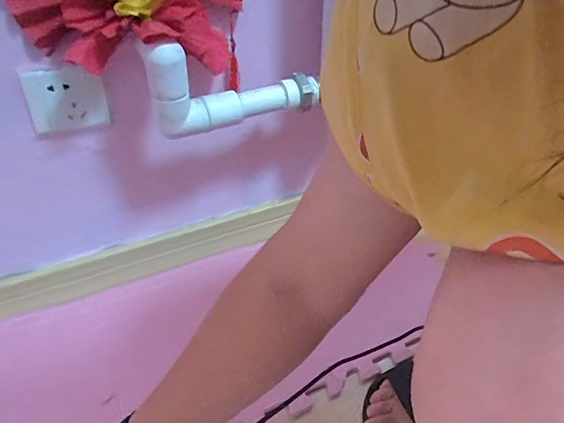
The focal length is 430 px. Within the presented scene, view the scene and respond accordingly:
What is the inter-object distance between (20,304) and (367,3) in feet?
2.127

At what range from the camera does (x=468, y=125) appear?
18.7 cm

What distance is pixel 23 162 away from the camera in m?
0.557

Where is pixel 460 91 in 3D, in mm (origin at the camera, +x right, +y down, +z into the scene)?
(76, -51, 182)

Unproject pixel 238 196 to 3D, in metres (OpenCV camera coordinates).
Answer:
(-0.073, -0.025, 0.712)

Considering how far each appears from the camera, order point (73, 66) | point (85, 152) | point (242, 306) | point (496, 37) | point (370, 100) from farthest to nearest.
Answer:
point (85, 152) > point (73, 66) > point (242, 306) > point (370, 100) > point (496, 37)

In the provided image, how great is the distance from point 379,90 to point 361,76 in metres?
0.012

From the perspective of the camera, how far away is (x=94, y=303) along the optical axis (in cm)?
65.6

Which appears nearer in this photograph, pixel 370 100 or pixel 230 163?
pixel 370 100

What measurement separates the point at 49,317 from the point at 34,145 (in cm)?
25.7

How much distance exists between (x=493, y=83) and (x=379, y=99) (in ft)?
0.154

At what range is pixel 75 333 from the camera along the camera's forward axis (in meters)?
0.597

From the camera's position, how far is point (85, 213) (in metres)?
0.629

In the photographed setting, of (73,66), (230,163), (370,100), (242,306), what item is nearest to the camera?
(370,100)

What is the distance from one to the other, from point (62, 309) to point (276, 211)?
373 mm

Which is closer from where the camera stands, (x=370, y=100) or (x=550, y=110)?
(x=550, y=110)

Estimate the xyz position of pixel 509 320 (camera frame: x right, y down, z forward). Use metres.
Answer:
(0.096, 0.046, 0.179)

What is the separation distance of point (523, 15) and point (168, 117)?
15.18 inches

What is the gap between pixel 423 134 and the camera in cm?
19.4

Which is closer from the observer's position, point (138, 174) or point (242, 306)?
point (242, 306)

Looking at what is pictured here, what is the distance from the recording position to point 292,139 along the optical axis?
27.06 inches

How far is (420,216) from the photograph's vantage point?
211mm

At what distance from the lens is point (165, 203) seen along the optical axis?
2.181ft
